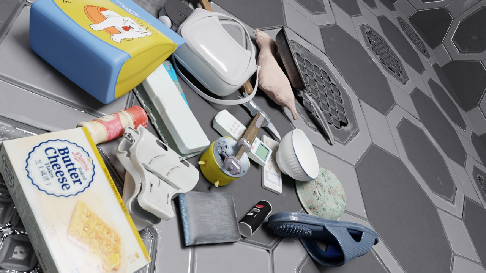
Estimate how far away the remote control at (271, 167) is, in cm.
76.8
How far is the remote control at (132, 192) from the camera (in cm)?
53.3
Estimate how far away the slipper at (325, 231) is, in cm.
68.7
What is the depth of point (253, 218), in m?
0.627
